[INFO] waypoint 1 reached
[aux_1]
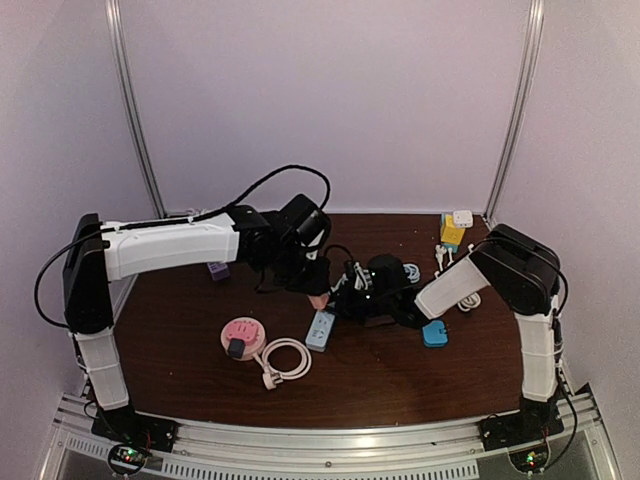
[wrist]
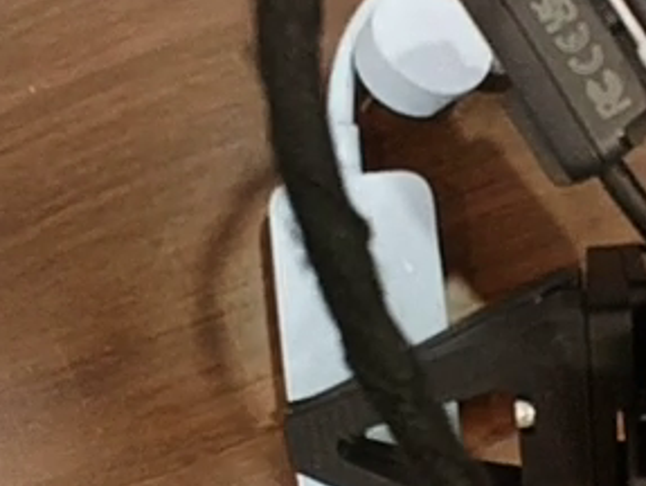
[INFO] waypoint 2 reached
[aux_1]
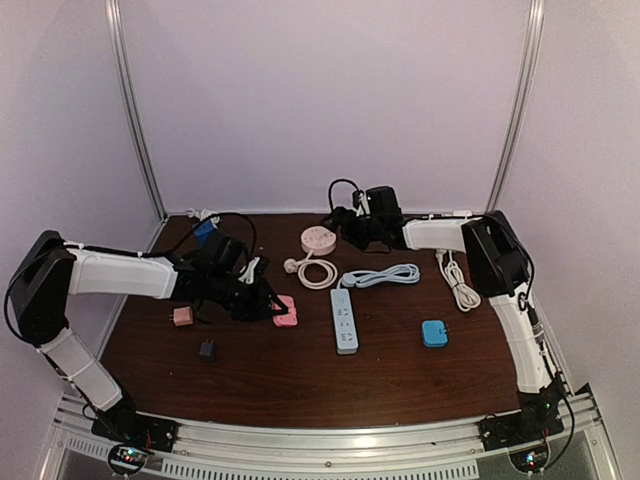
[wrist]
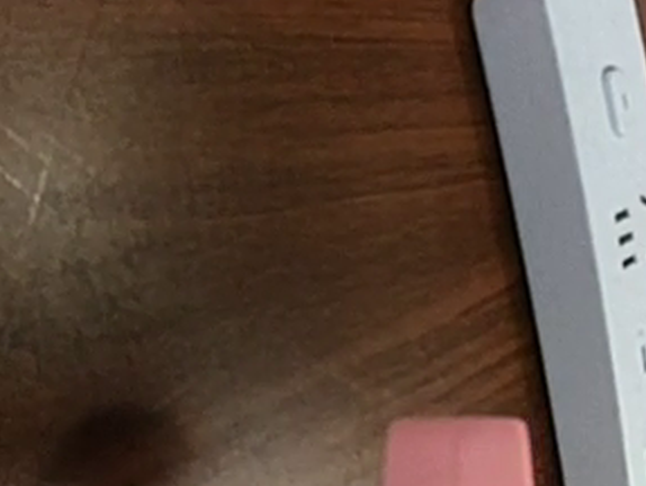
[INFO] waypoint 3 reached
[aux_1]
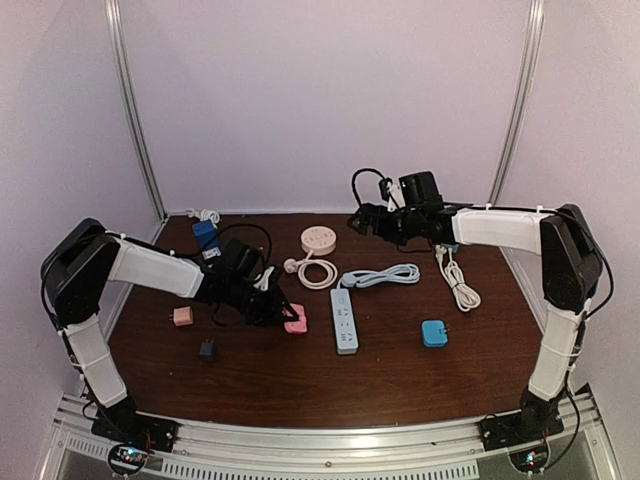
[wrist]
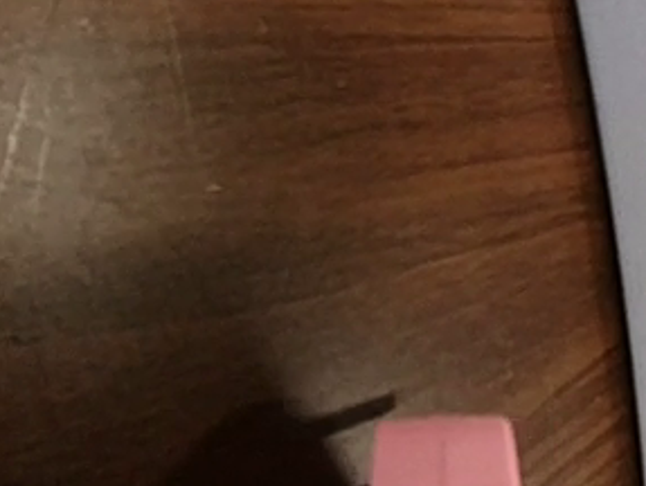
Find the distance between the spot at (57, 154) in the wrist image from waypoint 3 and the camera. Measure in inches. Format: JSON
{"estimate_in": 3.6}
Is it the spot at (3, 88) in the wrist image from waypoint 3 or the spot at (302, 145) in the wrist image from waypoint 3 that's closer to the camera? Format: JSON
{"estimate": "spot at (3, 88) in the wrist image from waypoint 3"}
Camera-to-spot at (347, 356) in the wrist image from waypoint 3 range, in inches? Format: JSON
{"estimate_in": 4.6}
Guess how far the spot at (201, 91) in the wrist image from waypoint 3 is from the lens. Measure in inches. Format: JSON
{"estimate_in": 4.0}
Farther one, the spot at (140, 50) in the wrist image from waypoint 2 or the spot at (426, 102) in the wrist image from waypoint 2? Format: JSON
{"estimate": "spot at (426, 102) in the wrist image from waypoint 2"}
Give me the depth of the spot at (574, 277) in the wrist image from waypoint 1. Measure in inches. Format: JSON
{"estimate_in": 6.1}
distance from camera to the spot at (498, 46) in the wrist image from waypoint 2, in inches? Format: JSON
{"estimate_in": 7.4}
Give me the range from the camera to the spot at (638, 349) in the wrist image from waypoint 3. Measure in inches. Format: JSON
{"estimate_in": 6.0}
